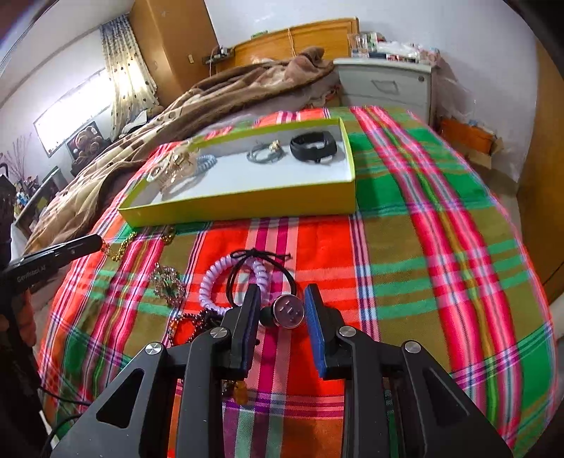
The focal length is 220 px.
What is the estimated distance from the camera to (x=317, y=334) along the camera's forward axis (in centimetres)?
7.8

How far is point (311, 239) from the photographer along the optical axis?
0.165 meters

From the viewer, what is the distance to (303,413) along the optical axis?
0.282 ft

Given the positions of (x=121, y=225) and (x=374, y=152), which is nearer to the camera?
(x=374, y=152)

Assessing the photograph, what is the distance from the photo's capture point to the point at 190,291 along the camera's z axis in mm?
158

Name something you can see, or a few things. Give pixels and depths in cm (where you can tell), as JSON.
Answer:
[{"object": "round silver charm", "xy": [288, 311], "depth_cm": 11.1}, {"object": "small flower", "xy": [264, 153], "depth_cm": 27.6}, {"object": "plaid cloth", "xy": [440, 246], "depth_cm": 13.2}, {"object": "lilac spiral hair tie", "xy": [211, 279]}, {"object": "rhinestone brooch", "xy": [169, 282], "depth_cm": 16.7}, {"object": "black band", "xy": [313, 146]}]

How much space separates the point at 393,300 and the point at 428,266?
38 mm

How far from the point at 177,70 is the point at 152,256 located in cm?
210.0

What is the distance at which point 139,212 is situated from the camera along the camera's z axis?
0.212m

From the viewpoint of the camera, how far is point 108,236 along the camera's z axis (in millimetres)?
249

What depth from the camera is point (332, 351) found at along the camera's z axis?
70 mm

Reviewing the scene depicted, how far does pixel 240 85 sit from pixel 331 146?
1.034 m

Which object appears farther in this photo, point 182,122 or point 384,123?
point 182,122

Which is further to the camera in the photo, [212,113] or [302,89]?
[302,89]

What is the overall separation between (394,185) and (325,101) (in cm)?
80.4

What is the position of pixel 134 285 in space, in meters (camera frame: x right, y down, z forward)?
(-0.144, 0.048, 0.175)

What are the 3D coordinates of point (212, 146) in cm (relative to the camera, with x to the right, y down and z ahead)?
(-10.3, -13.8, 30.0)

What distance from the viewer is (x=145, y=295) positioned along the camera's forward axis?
6.47 inches
